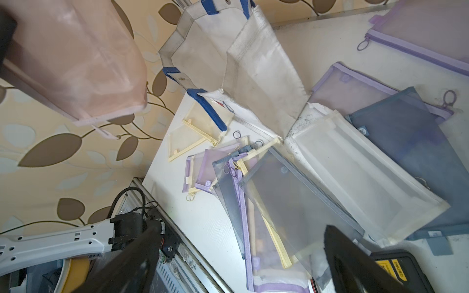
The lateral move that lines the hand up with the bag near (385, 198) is 25.0 cm right.
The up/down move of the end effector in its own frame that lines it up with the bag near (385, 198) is 11.7 cm down.
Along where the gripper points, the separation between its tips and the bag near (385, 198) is 15.2 cm.
